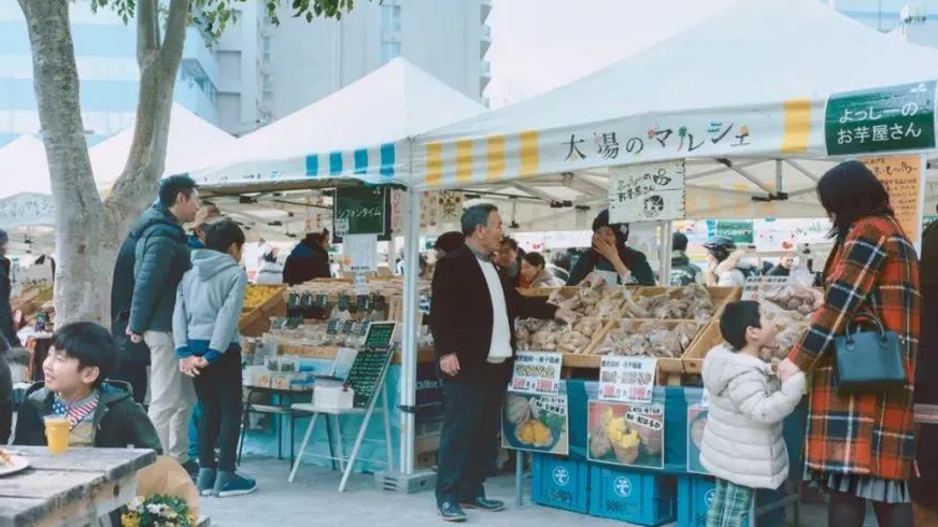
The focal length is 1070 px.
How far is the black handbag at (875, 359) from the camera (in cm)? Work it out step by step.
Edges: (875, 317), (875, 392)
Real size: about 28.4 cm
Size in the image = 392 - 317 = 75 px
Depth = focal length * real size / size in the image = 1070 * 28.4 / 75 = 405.2 cm
